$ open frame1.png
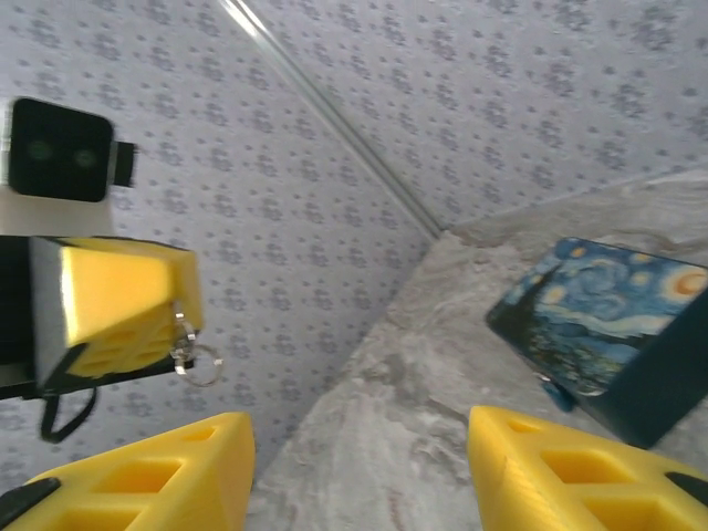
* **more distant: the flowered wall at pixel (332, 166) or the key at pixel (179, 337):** flowered wall
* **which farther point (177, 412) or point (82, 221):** point (177, 412)
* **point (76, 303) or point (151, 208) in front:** point (76, 303)
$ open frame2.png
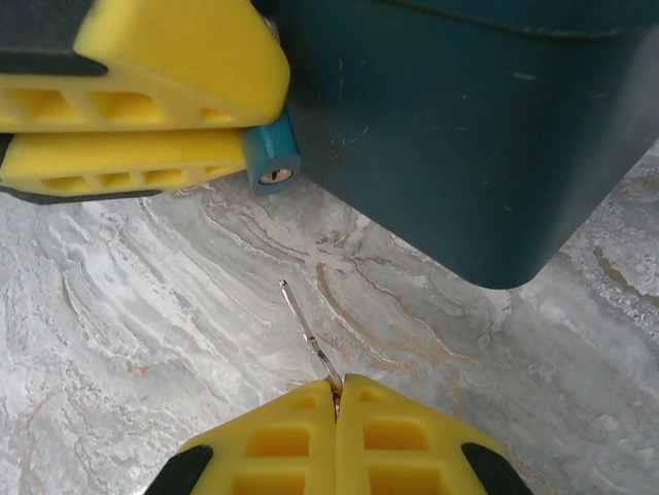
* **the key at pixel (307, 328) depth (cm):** 15.7
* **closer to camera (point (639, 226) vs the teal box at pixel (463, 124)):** teal box at pixel (463, 124)
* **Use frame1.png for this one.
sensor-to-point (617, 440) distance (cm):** 34.1
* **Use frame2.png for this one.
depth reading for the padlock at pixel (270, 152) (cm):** 8.6
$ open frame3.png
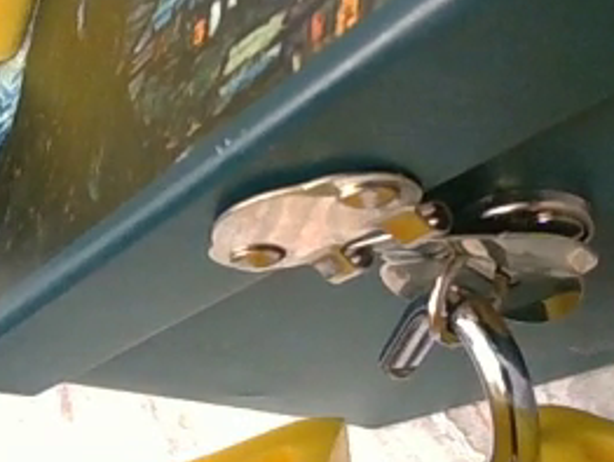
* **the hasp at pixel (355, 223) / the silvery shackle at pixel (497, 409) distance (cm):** 2.4
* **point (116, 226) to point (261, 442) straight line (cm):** 2.4
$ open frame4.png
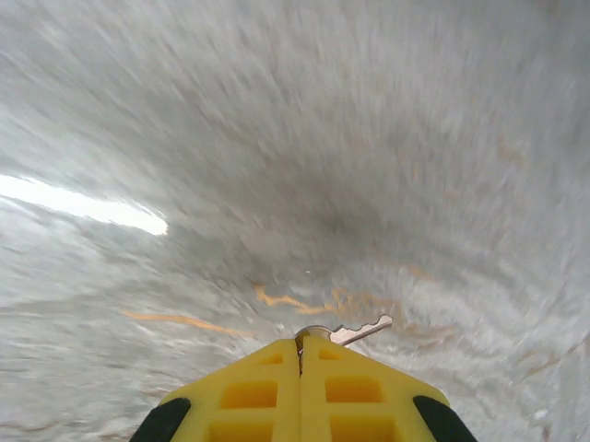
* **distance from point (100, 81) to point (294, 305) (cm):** 8.5
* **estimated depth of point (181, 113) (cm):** 9.5
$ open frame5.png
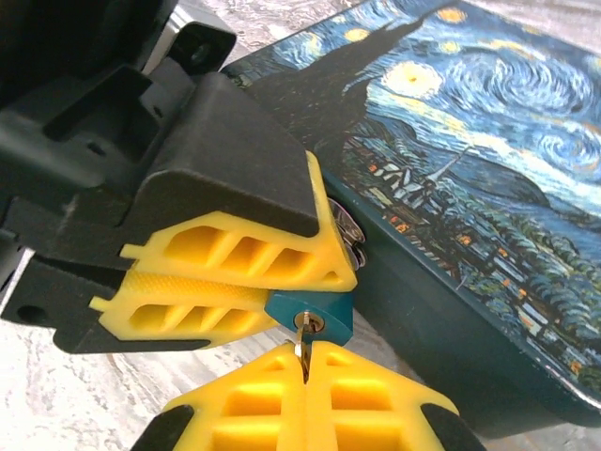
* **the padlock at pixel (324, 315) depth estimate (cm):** 10.2
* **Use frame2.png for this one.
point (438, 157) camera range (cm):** 8.0
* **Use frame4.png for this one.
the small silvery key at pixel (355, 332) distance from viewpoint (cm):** 12.7
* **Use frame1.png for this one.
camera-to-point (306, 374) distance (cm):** 84.5
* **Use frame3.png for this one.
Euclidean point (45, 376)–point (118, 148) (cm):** 4.5
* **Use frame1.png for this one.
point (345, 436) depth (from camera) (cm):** 62.9
